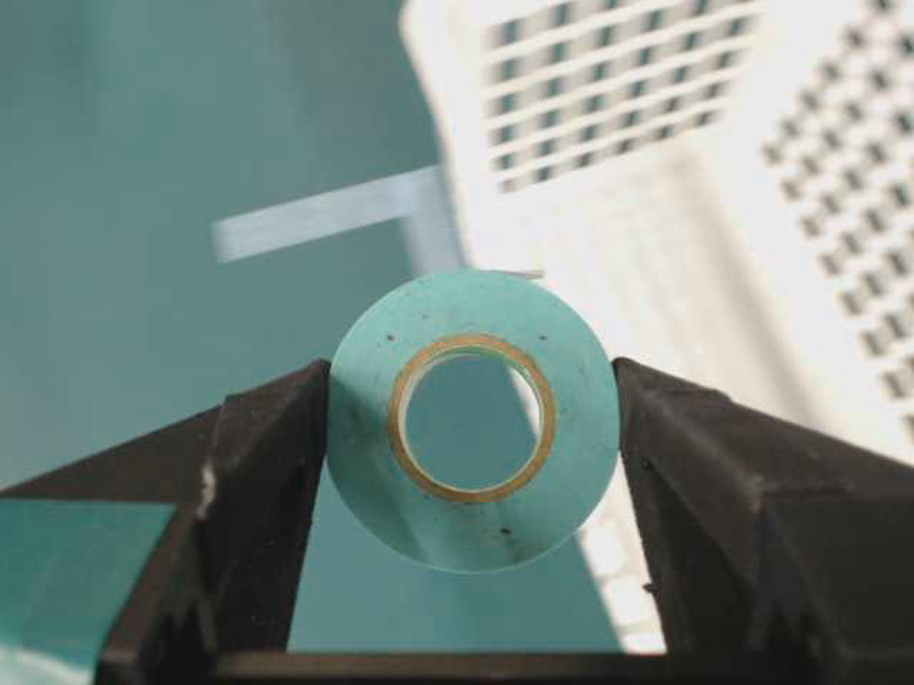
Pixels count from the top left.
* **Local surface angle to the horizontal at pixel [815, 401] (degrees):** 4
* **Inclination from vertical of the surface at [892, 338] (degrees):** 6
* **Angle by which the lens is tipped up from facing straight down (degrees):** 20
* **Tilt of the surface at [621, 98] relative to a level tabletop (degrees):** 87
